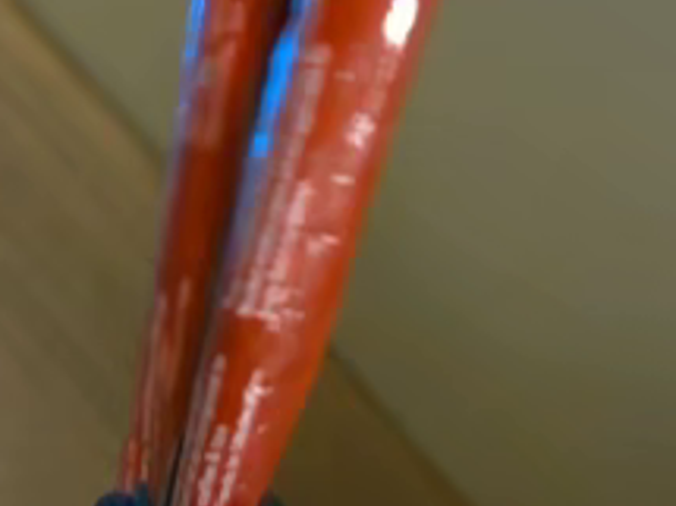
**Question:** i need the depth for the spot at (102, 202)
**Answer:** Close to 44.3 centimetres.

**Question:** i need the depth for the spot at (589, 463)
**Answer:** Close to 55.9 centimetres.

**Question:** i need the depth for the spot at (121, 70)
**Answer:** Close to 43.7 centimetres.

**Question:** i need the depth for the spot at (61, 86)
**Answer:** Close to 43.2 centimetres.

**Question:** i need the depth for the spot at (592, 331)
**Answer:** Close to 47.2 centimetres.

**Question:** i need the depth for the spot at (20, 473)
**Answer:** Close to 39.6 centimetres.

